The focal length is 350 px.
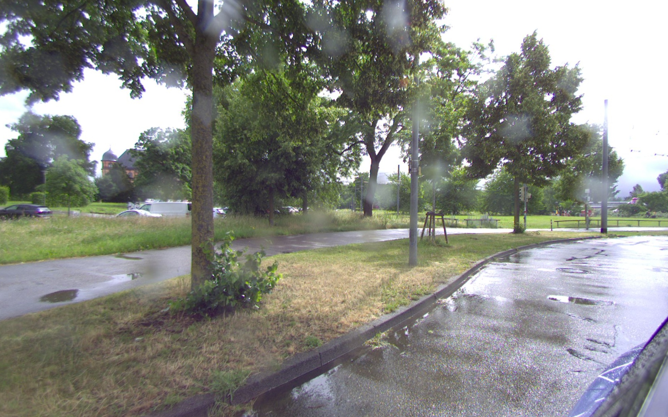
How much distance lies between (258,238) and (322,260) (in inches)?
226

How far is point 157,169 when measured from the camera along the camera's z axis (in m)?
63.2

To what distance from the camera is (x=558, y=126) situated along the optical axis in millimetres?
19254

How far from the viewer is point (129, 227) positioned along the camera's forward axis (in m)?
13.6

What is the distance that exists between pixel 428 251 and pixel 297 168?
29.7ft

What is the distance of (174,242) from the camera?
11.4 metres

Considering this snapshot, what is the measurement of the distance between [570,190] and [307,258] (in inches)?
1521

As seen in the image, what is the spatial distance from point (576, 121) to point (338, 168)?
18.1m

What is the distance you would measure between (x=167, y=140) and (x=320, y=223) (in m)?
54.2

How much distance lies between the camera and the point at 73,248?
9.33m

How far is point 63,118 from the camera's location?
6276cm

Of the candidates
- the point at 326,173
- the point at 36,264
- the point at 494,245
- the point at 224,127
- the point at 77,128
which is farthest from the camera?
the point at 77,128

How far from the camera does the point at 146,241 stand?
10.7 meters

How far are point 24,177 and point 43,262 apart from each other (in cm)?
6649

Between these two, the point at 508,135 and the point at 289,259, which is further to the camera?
the point at 508,135

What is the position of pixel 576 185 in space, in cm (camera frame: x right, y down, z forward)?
(2589, -241, 3751)

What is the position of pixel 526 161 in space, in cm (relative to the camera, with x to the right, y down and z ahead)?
(1014, -239, 1851)

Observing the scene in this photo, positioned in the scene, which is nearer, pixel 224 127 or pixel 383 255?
pixel 383 255

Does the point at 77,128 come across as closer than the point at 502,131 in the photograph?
No

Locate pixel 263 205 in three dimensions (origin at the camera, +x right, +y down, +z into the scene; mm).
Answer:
(-5292, -237, 26108)

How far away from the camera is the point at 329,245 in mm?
12493

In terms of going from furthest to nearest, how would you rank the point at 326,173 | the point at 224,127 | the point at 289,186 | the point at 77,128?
the point at 77,128, the point at 326,173, the point at 289,186, the point at 224,127

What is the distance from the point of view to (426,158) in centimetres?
1244
